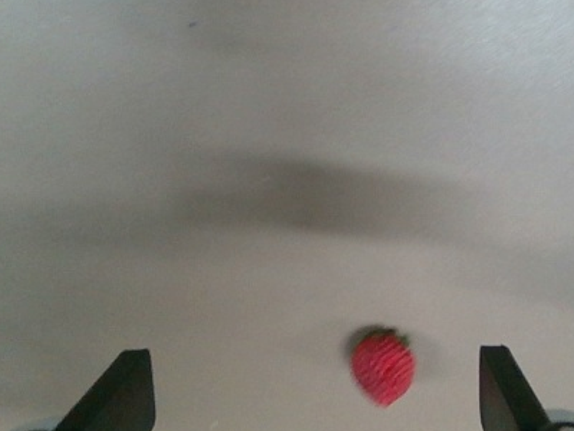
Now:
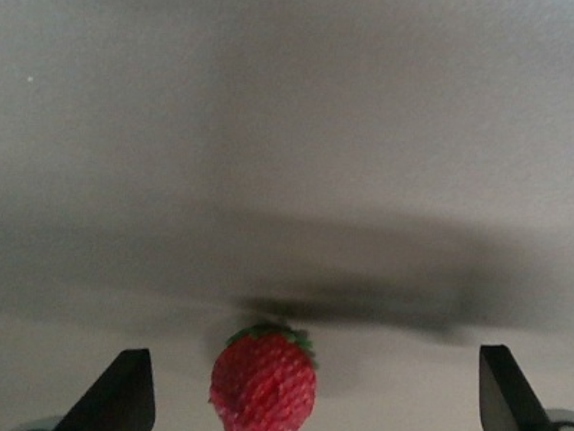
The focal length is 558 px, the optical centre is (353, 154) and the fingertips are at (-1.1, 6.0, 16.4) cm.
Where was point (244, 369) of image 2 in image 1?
[371, 359]
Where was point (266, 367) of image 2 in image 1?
[383, 356]
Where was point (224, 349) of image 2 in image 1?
[356, 347]
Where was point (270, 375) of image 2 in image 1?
[386, 362]
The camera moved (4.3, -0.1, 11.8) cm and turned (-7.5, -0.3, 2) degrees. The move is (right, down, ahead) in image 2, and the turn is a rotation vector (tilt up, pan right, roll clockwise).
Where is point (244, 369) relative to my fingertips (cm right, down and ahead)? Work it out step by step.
Same point in image 1: (371, 359)
Lens distortion: small
Without the rotation = (371, 359) rotated by (7.5, 0.3, -2) degrees = (379, 279)
Parallax in x = 379 - 244 = 135 px
Pixels from centre = 379 - 353 = 26 px
Depth = (focal length × move right - pixels from centre × move ahead) / parallax = (558 × 4.3 - 26 × 11.8) / 135 = (2399.4 - 306.8) / 135 = 2092.6 / 135 = 15.5 cm
Right of the camera = (x - centre x) × depth / focal length = (244 - 353) × 15.5 / 558 = -3.0 cm
Down from the camera = (y - centre y) × depth / focal length = (369 - 154) × 15.5 / 558 = 6.0 cm
From the fingertips = (right, down, depth) - fingertips = (-3.0, 6.0, 15.5) - (-1.1, 6.0, 16.4) = (-1.9, 0.0, -0.9) cm
Would the fingertips close on that exact spot? yes
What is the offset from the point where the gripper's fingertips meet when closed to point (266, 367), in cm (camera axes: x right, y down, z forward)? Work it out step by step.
Same point in image 1: (383, 356)
Lens distortion: small
Without the rotation = (383, 356) rotated by (7.5, 0.3, -2) degrees = (390, 276)
Parallax in x = 390 - 266 = 124 px
Pixels from centre = 390 - 353 = 37 px
Depth = (focal length × move right - pixels from centre × move ahead) / parallax = (558 × 4.3 - 37 × 11.8) / 124 = (2399.4 - 436.6) / 124 = 1962.8 / 124 = 15.8 cm
Right of the camera = (x - centre x) × depth / focal length = (266 - 353) × 15.8 / 558 = -2.5 cm
Down from the camera = (y - centre y) × depth / focal length = (367 - 154) × 15.8 / 558 = 6.0 cm
From the fingertips = (right, down, depth) - fingertips = (-2.5, 6.0, 15.8) - (-1.1, 6.0, 16.4) = (-1.4, 0.0, -0.6) cm
Would the fingertips close on that exact spot? yes
